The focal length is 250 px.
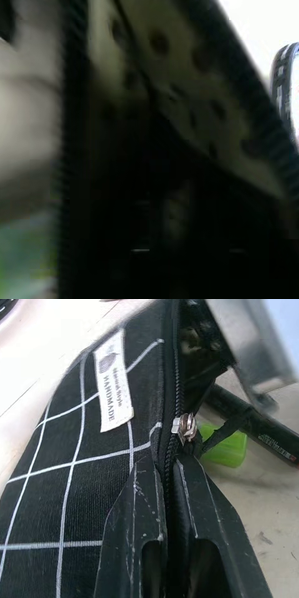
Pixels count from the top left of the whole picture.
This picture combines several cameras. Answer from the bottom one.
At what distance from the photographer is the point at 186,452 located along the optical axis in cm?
8.5

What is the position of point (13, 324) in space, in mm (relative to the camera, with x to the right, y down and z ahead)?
(-174, -158, 304)

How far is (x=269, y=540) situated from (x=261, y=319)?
0.375 ft

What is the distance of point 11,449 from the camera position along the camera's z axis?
0.604ft

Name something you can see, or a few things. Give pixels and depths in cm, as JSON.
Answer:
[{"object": "white label", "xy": [113, 380], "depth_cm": 13.4}, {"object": "zip slider", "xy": [185, 429], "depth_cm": 8.7}]

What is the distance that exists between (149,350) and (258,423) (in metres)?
0.100

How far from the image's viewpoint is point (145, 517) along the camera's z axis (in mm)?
61

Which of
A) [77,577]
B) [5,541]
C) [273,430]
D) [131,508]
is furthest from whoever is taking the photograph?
[273,430]

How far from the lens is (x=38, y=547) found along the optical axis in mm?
116

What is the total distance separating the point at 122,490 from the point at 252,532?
0.099 metres

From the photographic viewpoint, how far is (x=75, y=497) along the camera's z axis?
11.6cm

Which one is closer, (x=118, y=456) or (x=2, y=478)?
(x=118, y=456)

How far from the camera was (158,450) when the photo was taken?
3.36 inches

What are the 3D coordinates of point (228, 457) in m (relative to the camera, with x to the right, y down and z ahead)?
(0.051, 0.006, 0.161)

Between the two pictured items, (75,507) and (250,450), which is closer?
(75,507)

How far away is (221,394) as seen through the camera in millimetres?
195

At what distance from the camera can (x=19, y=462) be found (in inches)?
6.65

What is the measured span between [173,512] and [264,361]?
0.167ft
